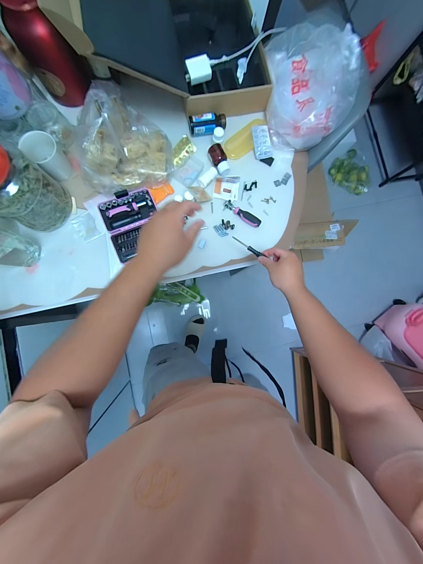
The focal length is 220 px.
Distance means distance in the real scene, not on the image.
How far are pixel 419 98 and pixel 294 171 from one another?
3.996 feet

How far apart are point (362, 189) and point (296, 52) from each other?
1.151 meters

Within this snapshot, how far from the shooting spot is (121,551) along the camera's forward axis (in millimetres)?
132

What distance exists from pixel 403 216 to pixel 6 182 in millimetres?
2103

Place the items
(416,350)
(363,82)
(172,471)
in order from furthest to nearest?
1. (416,350)
2. (363,82)
3. (172,471)

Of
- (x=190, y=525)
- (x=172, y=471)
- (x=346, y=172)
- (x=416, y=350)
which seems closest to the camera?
(x=190, y=525)

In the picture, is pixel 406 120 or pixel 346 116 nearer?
pixel 346 116

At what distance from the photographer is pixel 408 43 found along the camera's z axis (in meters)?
1.204

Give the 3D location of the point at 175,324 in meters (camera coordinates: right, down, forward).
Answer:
(-0.408, 0.481, 2.416)

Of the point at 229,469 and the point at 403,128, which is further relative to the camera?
the point at 403,128

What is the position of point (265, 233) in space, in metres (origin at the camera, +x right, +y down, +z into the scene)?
(0.166, -0.149, 0.659)

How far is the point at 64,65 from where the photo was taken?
55.8cm

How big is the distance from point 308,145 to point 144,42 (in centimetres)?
51.5

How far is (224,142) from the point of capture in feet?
2.151

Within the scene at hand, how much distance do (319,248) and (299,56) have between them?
0.865 meters

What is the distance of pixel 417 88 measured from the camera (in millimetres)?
1187

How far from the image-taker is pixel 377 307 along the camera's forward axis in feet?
4.808

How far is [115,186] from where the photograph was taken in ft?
1.900

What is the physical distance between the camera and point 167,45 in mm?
594

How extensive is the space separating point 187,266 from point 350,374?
1.477ft

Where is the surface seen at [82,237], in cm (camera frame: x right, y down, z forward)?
(-36.2, -12.3, 60.4)

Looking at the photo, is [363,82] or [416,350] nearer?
[363,82]

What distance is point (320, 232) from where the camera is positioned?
1.214 meters
